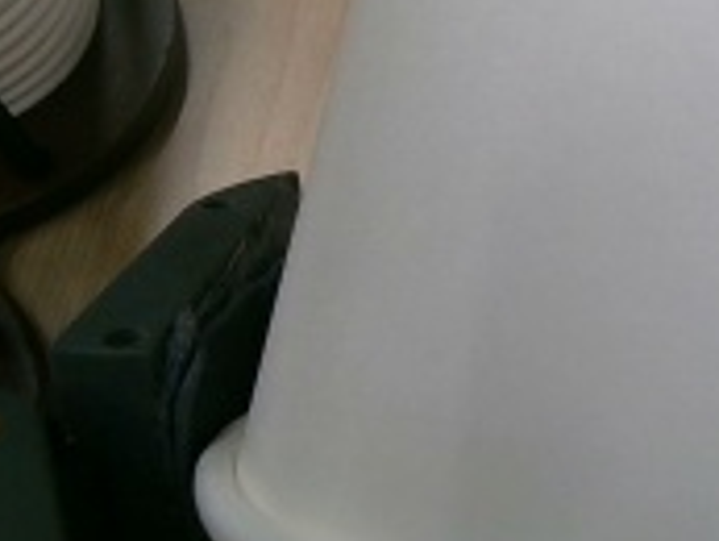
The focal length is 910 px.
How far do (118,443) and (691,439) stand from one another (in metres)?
0.044

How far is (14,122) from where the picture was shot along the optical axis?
0.200 m

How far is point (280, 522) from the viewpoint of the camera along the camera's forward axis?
6.8 cm

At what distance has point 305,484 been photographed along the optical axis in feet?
0.219

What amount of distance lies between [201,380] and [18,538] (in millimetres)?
19

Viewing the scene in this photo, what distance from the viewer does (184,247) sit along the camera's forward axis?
0.087 m

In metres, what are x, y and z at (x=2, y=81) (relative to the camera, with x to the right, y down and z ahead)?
(-0.075, -0.041, 0.209)

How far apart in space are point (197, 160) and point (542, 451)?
184 mm

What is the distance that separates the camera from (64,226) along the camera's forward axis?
223 millimetres

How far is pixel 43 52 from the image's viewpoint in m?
0.214

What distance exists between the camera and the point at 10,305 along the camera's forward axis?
0.678ft

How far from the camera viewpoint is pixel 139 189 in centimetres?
22.7

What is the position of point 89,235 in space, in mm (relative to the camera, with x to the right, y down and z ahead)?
(-60, -8, 222)

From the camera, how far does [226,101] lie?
23.5cm

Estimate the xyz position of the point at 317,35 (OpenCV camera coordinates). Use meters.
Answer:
(-0.010, -0.062, 0.243)
